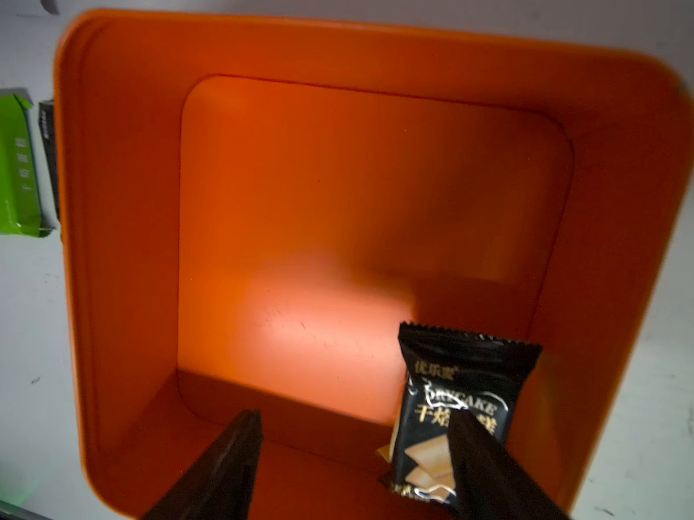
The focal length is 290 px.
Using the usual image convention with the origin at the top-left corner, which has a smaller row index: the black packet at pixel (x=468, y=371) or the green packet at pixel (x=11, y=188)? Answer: the green packet
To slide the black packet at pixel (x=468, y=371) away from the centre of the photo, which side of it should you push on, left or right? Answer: left
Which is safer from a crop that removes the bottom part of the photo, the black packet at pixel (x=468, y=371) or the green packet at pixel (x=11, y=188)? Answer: the green packet
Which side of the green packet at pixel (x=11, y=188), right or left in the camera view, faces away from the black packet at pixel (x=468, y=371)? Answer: left
